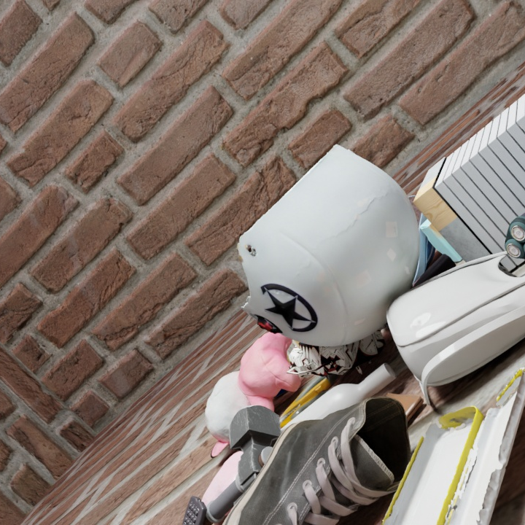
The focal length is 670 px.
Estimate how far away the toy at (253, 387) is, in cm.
109.1
